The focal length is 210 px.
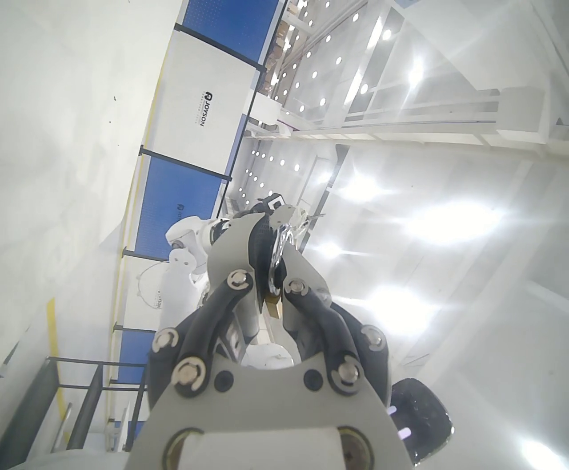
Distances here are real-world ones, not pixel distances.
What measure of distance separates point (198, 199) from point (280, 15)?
7.949ft

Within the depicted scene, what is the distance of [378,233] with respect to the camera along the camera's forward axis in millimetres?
5259

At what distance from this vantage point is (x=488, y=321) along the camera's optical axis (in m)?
3.24

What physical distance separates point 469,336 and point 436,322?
1.777 ft

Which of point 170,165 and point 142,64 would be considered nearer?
point 142,64

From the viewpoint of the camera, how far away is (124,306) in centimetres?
356.0

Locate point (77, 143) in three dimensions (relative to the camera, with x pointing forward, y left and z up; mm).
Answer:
(264, 263, 120)

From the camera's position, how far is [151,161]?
268.1cm

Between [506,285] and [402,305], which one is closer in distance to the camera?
[506,285]

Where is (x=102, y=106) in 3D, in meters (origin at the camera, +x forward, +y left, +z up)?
(0.294, 0.256, 0.189)

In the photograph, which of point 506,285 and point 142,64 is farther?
point 506,285

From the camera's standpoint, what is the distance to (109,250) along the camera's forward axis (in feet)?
8.26

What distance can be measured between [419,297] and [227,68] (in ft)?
16.41

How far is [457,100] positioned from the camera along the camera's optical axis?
3.79 meters

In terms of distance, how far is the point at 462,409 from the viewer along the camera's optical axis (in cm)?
316.4

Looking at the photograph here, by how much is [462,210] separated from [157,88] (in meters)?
5.32

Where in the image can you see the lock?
[274,307]

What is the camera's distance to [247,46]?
2.33 metres
